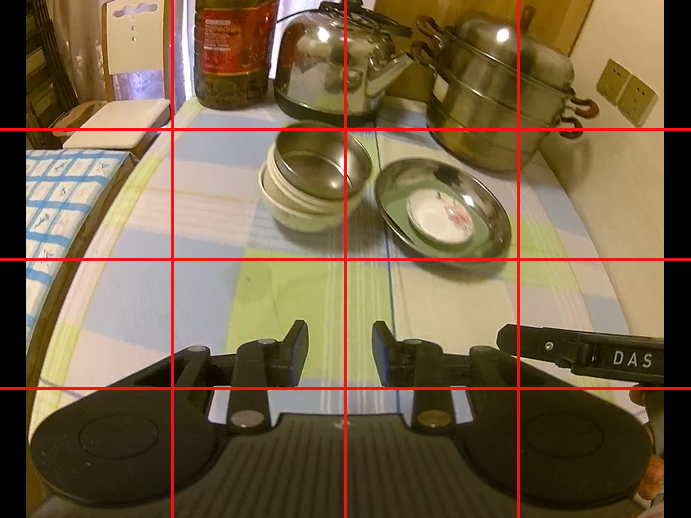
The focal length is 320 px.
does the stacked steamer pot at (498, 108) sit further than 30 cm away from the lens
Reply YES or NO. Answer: YES
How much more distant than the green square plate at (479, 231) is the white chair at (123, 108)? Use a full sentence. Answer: From the viewpoint, the white chair at (123, 108) is farther than the green square plate at (479, 231) by approximately 61.7 cm.
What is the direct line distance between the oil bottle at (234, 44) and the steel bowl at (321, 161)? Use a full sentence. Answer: The distance from the oil bottle at (234, 44) to the steel bowl at (321, 161) is 29.5 cm.
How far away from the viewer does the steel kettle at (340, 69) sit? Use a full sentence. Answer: The steel kettle at (340, 69) has a depth from the camera of 48.1 cm.
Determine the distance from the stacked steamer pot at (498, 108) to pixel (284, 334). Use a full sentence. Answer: The real-world distance between the stacked steamer pot at (498, 108) and pixel (284, 334) is approximately 48.8 cm.
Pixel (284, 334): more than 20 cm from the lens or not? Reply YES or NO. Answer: YES
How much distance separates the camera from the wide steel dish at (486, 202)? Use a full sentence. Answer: Measured from the camera, the wide steel dish at (486, 202) is 47.0 cm away.
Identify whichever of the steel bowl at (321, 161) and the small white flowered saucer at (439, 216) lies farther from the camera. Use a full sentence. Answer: From the camera's viewpoint, the farther of the steel bowl at (321, 161) and the small white flowered saucer at (439, 216) is the small white flowered saucer.
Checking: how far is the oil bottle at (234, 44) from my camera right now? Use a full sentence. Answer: From the viewpoint of this photo, the oil bottle at (234, 44) is 42.9 cm away.
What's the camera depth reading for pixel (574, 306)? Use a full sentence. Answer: In this image, the depth of pixel (574, 306) is roughly 41.1 cm.
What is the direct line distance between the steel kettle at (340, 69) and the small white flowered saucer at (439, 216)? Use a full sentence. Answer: From the steel kettle at (340, 69) to the small white flowered saucer at (439, 216) it is 30.3 cm.
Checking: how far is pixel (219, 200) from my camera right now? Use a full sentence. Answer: Pixel (219, 200) appears at a camera distance of 40.7 cm.
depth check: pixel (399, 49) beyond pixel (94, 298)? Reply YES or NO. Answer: YES
